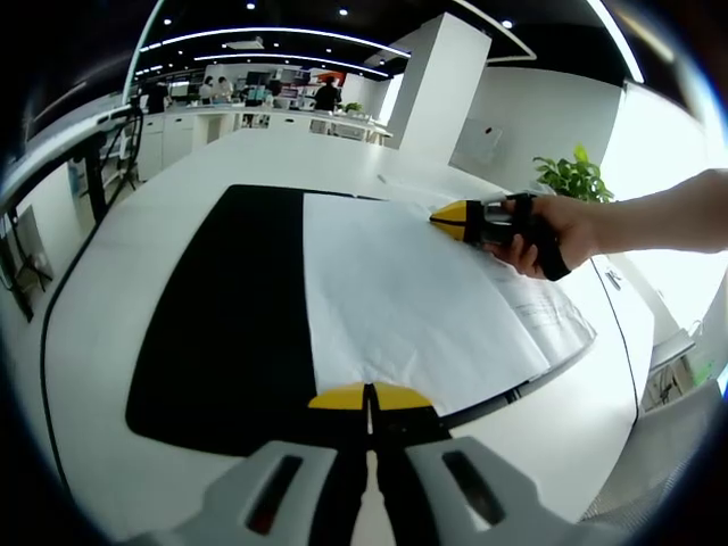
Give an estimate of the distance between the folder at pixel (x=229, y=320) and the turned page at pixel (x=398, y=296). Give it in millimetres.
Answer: 125 mm
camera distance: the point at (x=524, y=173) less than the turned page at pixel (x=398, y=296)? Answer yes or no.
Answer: No
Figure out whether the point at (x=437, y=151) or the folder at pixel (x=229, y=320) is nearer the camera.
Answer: The folder at pixel (x=229, y=320)
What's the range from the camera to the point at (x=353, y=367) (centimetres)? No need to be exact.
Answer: 13 cm
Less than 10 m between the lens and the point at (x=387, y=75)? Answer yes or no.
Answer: Yes
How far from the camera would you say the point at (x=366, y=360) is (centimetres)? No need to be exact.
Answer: 14 cm
